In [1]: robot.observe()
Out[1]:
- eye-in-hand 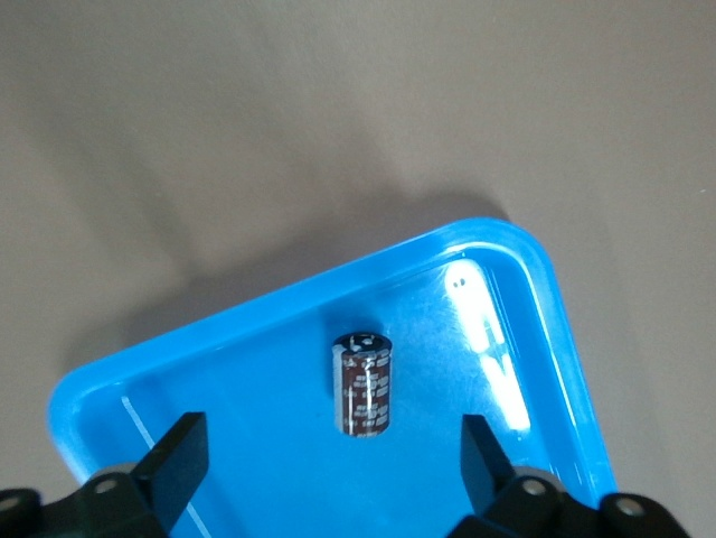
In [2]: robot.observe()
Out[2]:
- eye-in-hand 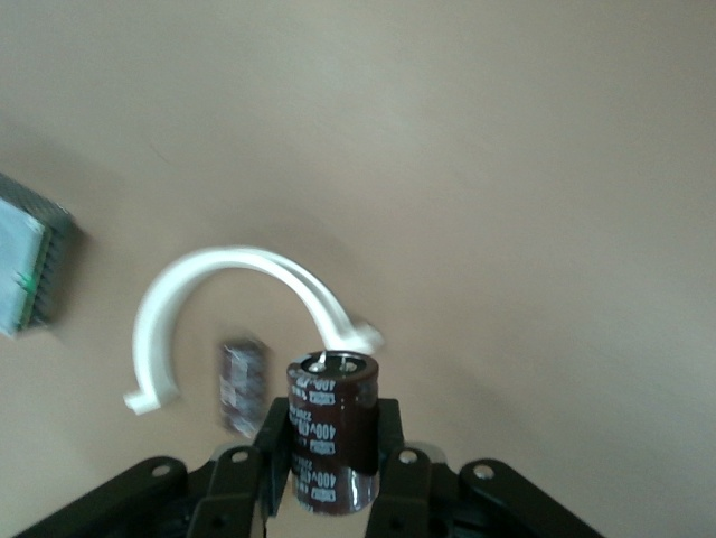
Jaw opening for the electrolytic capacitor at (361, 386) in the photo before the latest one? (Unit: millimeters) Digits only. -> 28
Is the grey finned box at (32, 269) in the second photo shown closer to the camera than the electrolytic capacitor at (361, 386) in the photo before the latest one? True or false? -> false
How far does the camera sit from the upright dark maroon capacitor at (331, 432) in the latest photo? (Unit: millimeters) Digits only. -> 130
